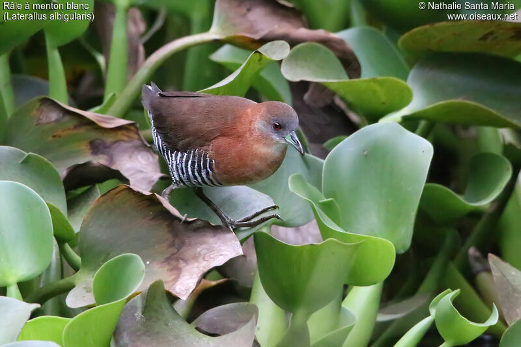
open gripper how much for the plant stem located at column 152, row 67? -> 12 mm
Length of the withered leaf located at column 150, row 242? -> 120 mm
